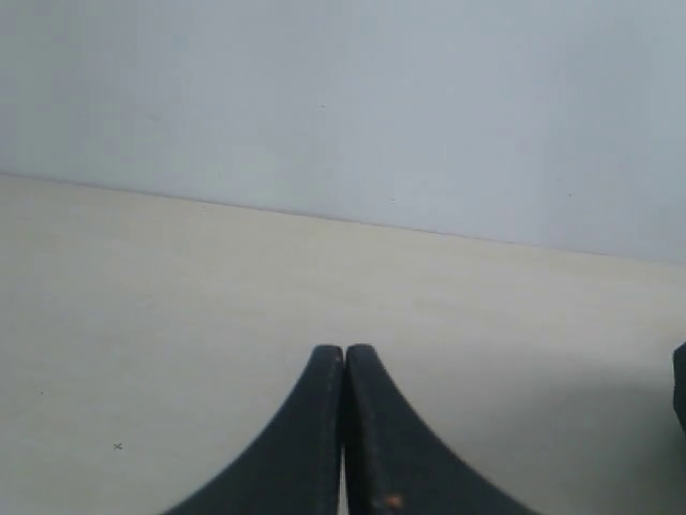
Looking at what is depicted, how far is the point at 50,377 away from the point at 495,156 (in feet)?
1.745

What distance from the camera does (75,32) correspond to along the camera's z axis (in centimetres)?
66.5

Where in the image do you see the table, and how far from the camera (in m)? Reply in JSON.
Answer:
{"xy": [161, 322], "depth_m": 0.578}

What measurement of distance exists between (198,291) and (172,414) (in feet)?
0.540

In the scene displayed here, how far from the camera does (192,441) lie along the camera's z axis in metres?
0.463

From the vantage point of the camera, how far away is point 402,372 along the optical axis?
522 mm

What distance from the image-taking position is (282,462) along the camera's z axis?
0.236 feet

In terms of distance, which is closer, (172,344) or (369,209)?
(172,344)

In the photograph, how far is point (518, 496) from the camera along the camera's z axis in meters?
0.426

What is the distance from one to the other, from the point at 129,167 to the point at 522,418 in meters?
0.623

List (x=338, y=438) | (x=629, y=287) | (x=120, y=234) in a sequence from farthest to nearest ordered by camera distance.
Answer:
(x=120, y=234)
(x=629, y=287)
(x=338, y=438)

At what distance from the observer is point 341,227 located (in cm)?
71.7

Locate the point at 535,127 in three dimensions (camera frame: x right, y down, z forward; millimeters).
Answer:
(217, -122, 595)

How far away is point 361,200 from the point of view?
71.6 cm

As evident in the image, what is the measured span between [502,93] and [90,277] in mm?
521

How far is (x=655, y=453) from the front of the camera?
456 millimetres

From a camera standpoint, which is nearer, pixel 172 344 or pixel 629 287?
pixel 172 344

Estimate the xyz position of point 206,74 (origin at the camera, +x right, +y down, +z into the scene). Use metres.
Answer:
(-0.167, -0.200, 0.657)
